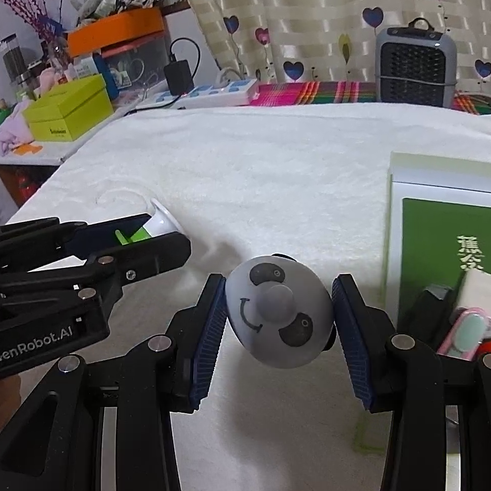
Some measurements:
<question>Would the grey fan heater survive a crop that discards the left half of the image?</question>
<answer>yes</answer>
<question>Starting at the camera, which would the arm touch after the longer straight move, the grey fan heater or the grey panda-face ball?</question>
<answer>the grey fan heater</answer>
<question>Discarding the one that sits lower in the picture, which of the grey panda-face ball or the grey fan heater is kept?</question>
<answer>the grey fan heater</answer>
<question>After a quarter turn clockwise of the image, which of the grey fan heater or the grey panda-face ball lies closer to the right edge?</question>
<answer>the grey fan heater</answer>
<question>If a ripple spread out evenly in all directions from the camera, which object would it pass first, the grey fan heater or the grey panda-face ball?</question>
<answer>the grey panda-face ball</answer>
